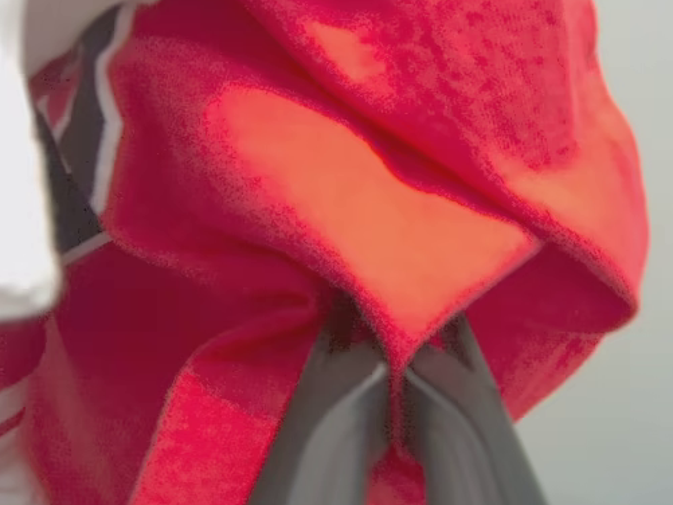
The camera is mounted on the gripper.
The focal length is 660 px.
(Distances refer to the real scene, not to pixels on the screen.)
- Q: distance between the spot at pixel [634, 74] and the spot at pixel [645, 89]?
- Around 1.4 cm, point to point.
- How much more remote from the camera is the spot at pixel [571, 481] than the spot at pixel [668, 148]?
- 15.7 cm behind.
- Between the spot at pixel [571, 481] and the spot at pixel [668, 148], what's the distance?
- ~34.4 cm
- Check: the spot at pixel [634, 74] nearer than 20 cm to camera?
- No.
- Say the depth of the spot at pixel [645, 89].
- Maybe 47.5 cm.
